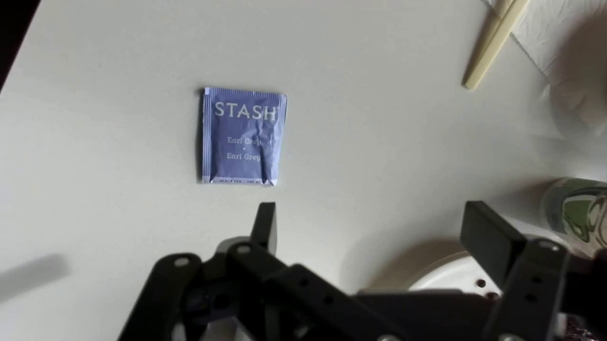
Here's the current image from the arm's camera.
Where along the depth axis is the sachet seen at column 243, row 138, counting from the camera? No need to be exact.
281mm
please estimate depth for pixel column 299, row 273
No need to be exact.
95mm
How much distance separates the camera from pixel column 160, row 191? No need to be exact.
286mm
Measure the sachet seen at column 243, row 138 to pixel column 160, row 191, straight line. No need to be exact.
81mm
